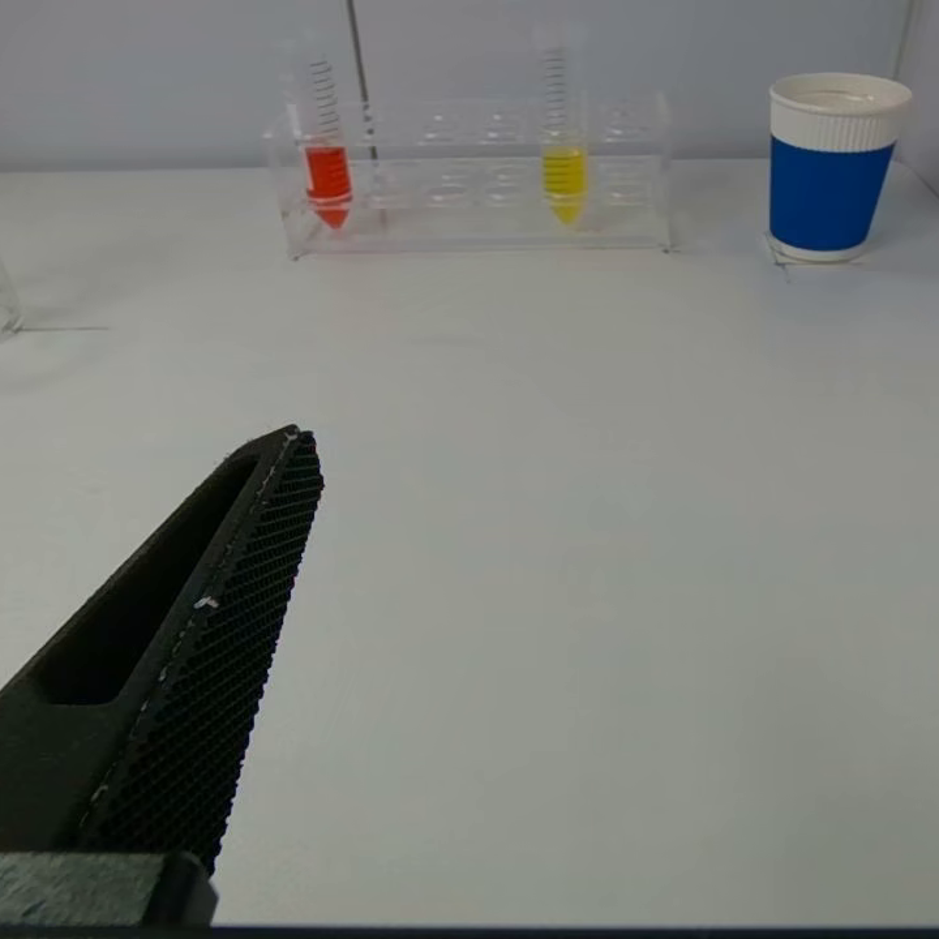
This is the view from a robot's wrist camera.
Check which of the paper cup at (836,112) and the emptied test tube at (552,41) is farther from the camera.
The more distant is the emptied test tube.

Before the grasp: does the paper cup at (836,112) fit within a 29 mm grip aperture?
no

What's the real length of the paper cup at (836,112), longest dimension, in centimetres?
Somewhere around 10.8 cm.

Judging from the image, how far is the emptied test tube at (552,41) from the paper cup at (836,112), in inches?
Roughly 10.7 in in a straight line.

